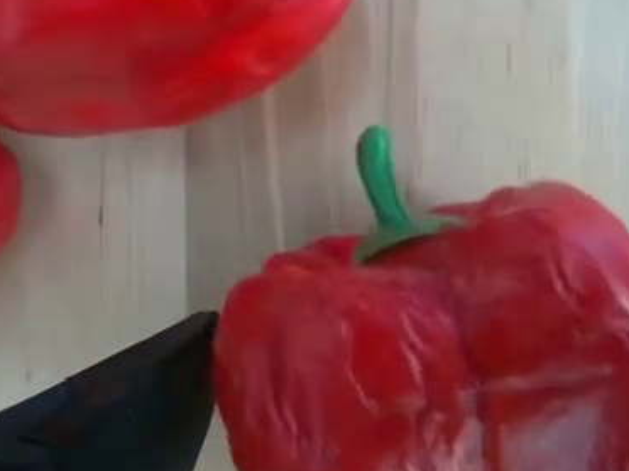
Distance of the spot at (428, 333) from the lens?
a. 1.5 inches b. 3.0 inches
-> b
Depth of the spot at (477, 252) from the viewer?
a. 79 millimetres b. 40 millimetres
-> a
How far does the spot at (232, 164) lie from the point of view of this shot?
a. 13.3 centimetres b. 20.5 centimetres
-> a
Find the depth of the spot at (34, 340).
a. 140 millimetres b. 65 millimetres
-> a
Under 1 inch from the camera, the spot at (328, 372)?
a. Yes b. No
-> b
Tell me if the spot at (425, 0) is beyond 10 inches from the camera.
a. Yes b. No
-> b
